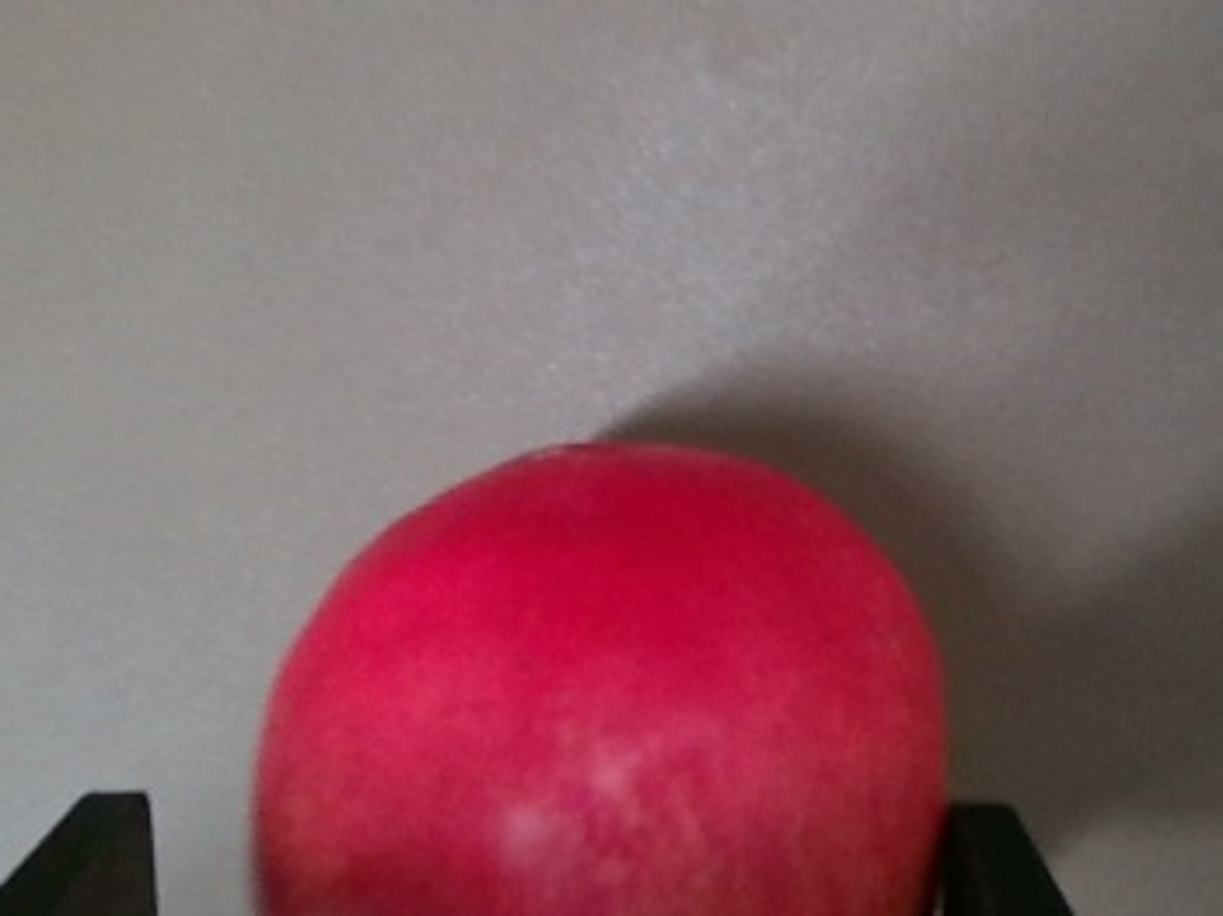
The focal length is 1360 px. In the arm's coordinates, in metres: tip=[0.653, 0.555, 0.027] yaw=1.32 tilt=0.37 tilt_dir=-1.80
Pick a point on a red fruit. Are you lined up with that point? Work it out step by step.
Red fruit: at (595, 823)
Where the gripper would land: (559, 833)
Offset right in the image ≈ 0.019 m
Offset up in the image ≈ 0.019 m
Image right, in the arm's axes = (cos(yaw), sin(yaw)) = (cos(1.32), sin(1.32)) = (0.248, 0.969)
Image up, in the arm's axes = (-sin(yaw), cos(yaw)) = (-0.969, 0.248)
Move = offset right · image right + offset up · image up = 0.019 · (0.248, 0.969) + 0.019 · (-0.969, 0.248) = (-0.014, 0.023) m
Target = tip + move = (0.653, 0.555) + (-0.014, 0.023) = (0.639, 0.578) m
Length of the move = √((-0.014)² + 0.023²) = 0.027 m
Lined up (within 0.02 m)? 0.027 ≥ 0.02, so no
